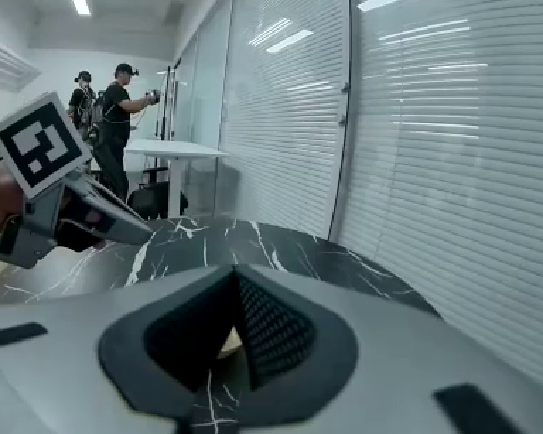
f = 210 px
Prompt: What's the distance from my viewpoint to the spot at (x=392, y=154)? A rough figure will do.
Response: The spot at (x=392, y=154) sits about 56 cm away.

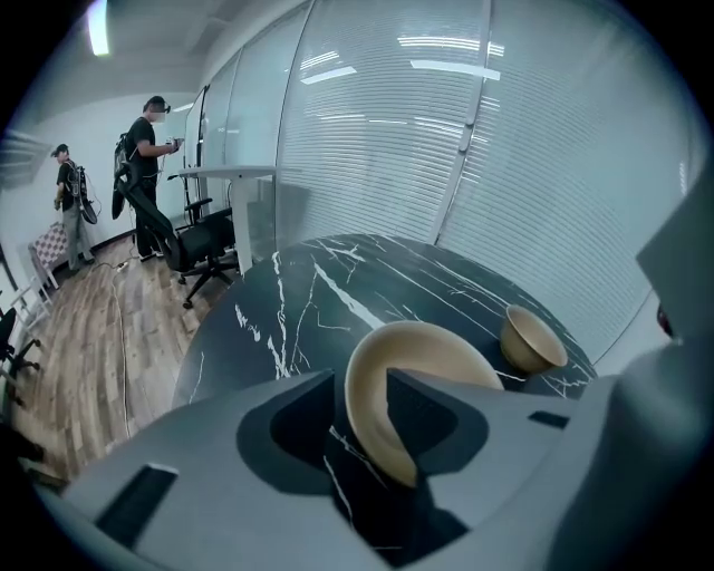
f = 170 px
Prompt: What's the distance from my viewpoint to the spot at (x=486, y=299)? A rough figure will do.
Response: The spot at (x=486, y=299) sits about 32 cm away.

